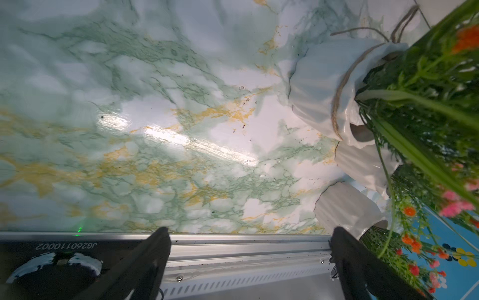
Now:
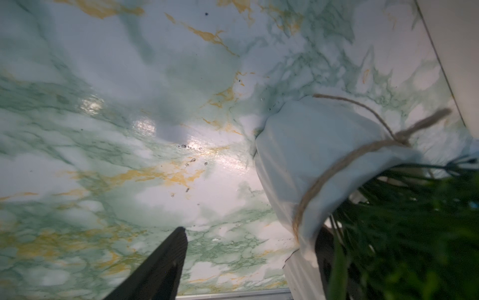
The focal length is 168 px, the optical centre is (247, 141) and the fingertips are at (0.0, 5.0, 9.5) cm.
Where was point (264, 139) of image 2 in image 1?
[297, 78]
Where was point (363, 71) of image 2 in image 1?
[361, 20]
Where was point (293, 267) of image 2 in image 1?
[323, 205]
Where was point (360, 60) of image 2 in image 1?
[358, 11]
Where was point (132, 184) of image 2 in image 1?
[208, 121]
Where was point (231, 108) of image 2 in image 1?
[272, 55]
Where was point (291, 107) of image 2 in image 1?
[315, 48]
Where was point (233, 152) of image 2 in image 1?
[274, 92]
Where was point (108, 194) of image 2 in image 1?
[193, 129]
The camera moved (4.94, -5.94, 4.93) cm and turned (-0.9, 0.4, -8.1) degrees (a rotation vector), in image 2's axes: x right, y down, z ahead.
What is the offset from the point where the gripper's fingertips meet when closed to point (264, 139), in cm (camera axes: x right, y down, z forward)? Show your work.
Same point in image 1: (297, 78)
Lens distortion: small, but non-square pixels can throw off triangulation
Depth ≈ 12.9 cm
Right of the camera = (x - centre x) · depth / focal length = (264 - 247) · 12.9 / 168 = 1.3 cm
Down from the camera = (y - centre y) · depth / focal length = (139 - 141) · 12.9 / 168 = -0.2 cm
From the fingertips = (right, down, depth) - fingertips = (1.3, -0.2, 12.9) - (0.0, 5.0, 9.5) = (1.3, -5.2, 3.4) cm
Between the fingers? no
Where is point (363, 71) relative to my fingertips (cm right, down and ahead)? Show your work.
Same point in image 1: (361, 20)
Lens distortion: small, but non-square pixels can throw off triangulation
Depth ≈ 14.8 cm
Right of the camera ≈ 10.3 cm
Down from the camera ≈ -5.7 cm
From the fingertips = (right, down, depth) - fingertips = (10.3, -5.7, 14.8) - (0.0, 5.0, 9.5) = (10.3, -10.7, 5.3) cm
Between the fingers? no
